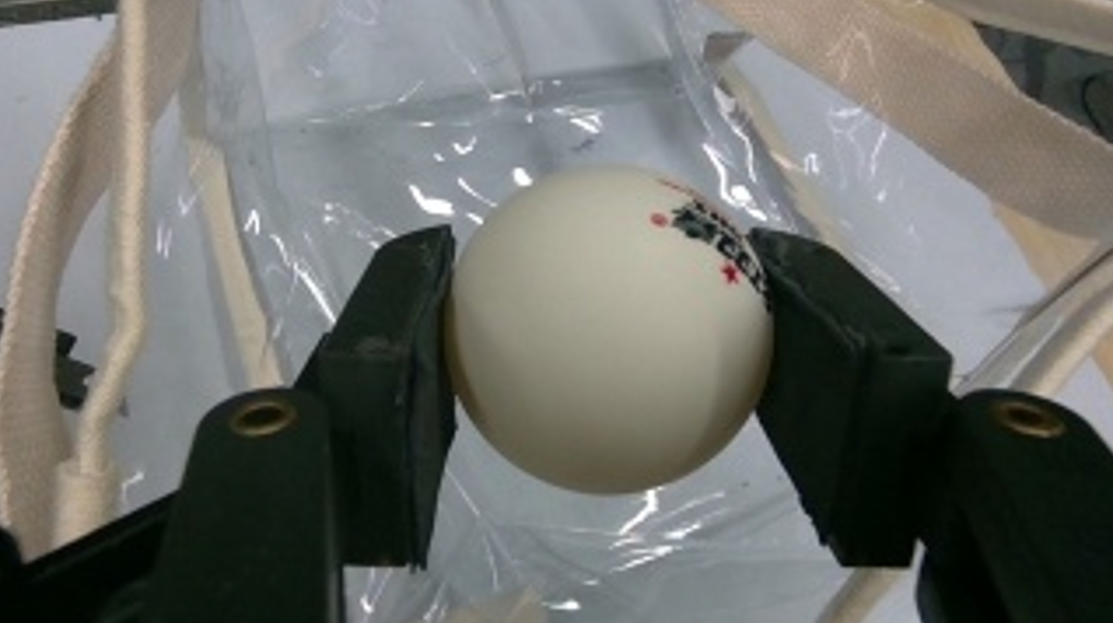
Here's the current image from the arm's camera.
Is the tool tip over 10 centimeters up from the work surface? yep
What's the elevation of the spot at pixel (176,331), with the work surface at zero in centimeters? around 0 centimeters
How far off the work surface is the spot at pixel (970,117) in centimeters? around 15 centimeters
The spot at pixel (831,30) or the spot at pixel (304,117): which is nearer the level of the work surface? the spot at pixel (304,117)
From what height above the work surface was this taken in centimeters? around 28 centimeters
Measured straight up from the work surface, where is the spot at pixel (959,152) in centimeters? around 14 centimeters
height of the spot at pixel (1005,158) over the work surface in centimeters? around 15 centimeters
